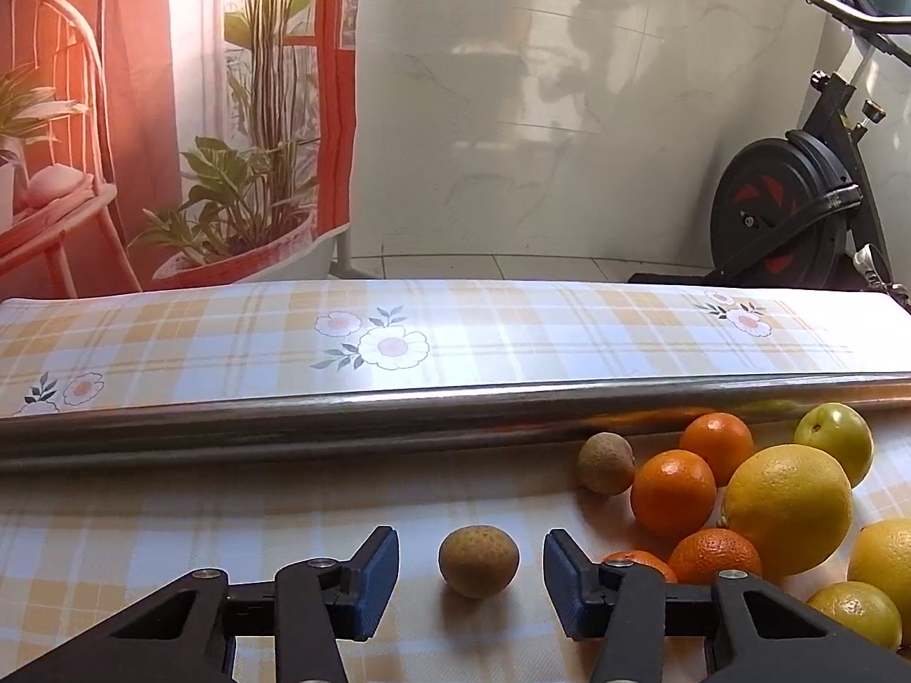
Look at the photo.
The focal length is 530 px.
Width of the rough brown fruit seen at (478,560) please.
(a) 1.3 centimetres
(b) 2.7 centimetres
(b)

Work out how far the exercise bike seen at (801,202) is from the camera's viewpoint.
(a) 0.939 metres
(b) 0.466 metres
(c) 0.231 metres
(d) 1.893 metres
(a)

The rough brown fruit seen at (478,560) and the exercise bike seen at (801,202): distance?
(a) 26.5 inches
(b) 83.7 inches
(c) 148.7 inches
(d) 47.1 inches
(d)

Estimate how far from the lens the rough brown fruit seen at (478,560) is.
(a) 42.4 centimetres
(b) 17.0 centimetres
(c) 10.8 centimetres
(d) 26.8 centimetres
(b)

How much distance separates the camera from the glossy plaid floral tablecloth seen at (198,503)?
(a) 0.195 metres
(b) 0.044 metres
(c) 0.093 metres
(a)

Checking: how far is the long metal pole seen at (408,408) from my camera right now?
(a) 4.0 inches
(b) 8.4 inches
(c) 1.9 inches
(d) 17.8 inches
(b)

